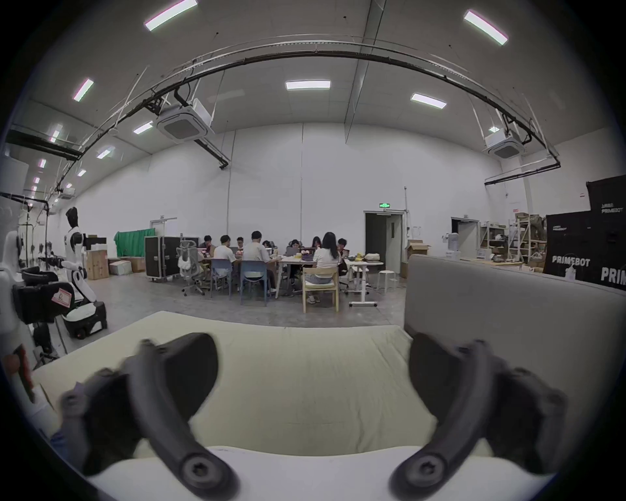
How far into the scene is point [365, 230], counting from the camera, in meters? I'd say 5.84 m.
Say which is nearer to the lens: point [322, 109] or point [209, 279]. Point [209, 279] is closest.
Distance from point [209, 279] to point [322, 109], in meters? Approximately 5.95 m.
Depth to point [174, 232], please. Report lengths in meters. Looks like 5.84 m.
